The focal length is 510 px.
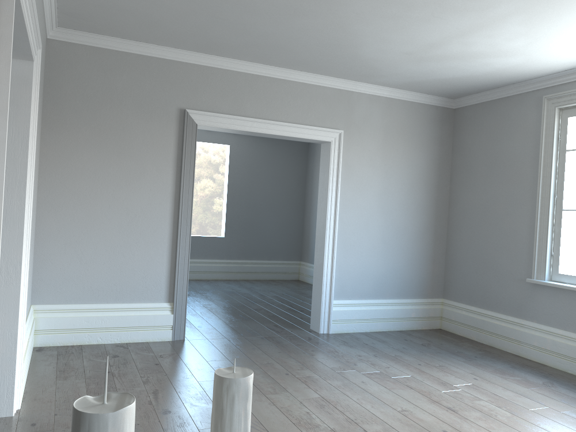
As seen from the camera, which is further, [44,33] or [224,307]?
[224,307]

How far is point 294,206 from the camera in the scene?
9778 millimetres

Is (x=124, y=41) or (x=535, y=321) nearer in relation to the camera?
(x=124, y=41)

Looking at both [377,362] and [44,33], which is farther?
[377,362]

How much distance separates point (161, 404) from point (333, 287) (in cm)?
263

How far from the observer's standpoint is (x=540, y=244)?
16.2ft

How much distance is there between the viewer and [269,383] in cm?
380

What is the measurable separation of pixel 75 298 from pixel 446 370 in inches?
130

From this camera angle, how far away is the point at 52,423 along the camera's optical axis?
9.56ft

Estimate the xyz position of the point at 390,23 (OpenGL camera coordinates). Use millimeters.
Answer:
(769, 1441, -3817)

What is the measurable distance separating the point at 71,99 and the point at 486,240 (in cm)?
442

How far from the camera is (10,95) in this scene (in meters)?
2.92

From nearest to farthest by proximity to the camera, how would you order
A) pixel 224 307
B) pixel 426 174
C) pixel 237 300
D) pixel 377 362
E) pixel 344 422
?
pixel 344 422 → pixel 377 362 → pixel 426 174 → pixel 224 307 → pixel 237 300

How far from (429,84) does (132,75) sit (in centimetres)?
306

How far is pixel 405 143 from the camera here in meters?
5.90

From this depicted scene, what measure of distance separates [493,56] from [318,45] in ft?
4.97

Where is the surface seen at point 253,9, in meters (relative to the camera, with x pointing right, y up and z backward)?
(-0.25, 1.50, -3.71)

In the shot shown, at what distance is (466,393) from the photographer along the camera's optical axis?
386 centimetres

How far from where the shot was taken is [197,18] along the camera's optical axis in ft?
13.0

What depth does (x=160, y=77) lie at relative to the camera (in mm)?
4763

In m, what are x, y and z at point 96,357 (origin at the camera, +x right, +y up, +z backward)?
(-1.56, -1.16, -4.17)

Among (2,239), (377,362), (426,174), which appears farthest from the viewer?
(426,174)

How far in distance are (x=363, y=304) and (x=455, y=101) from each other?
2.64 metres
